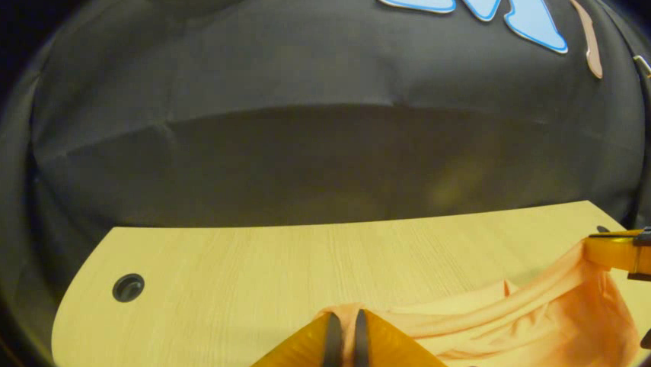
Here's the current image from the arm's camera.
- Need depth of the spot at (202, 326) from the camera.
- Around 0.188m.
- Answer this for the image: the spot at (483, 272) closer to the camera than the spot at (153, 220)?
- Yes.
- Nearer to camera: the spot at (307, 236), or the spot at (446, 277)?
- The spot at (446, 277).
